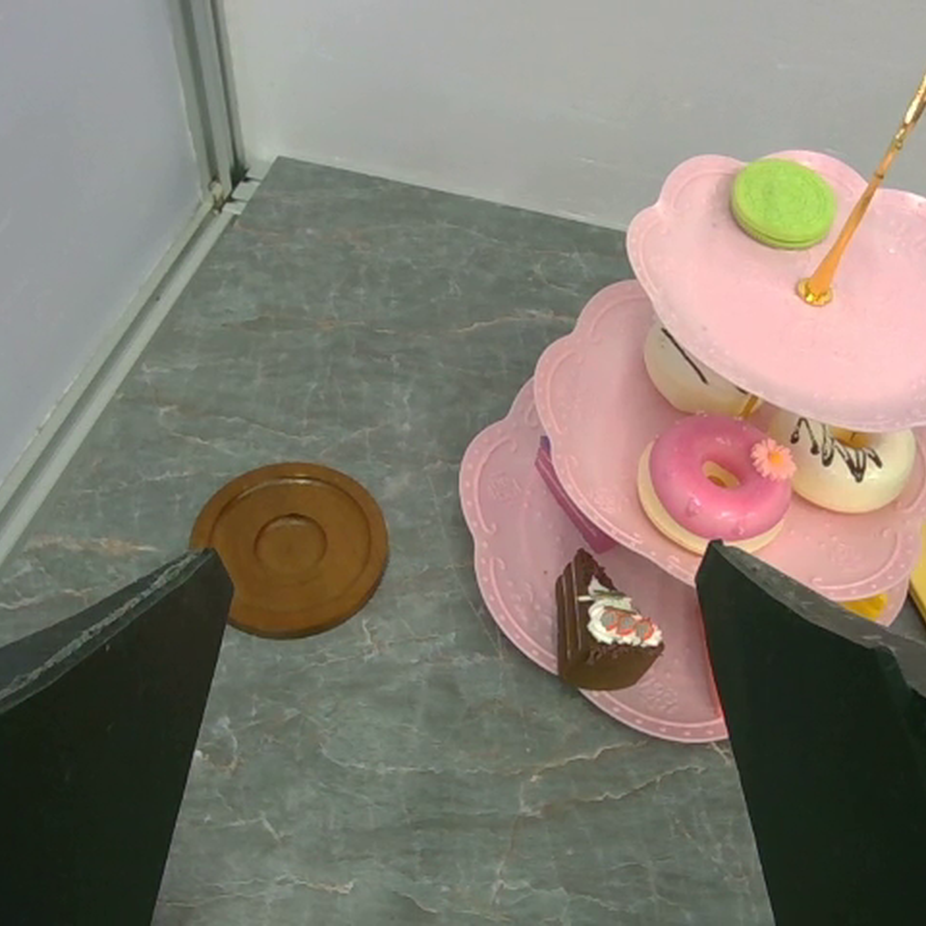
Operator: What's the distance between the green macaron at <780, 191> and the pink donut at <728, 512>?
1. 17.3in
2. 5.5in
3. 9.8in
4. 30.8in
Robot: 2.
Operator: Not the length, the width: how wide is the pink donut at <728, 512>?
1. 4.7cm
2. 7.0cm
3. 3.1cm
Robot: 1.
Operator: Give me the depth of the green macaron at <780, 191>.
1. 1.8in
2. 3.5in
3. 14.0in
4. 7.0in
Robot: 3.
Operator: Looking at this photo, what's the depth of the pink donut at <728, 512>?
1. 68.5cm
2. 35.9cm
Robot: 2.
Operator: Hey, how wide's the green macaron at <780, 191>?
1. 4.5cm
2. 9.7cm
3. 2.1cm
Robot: 1.
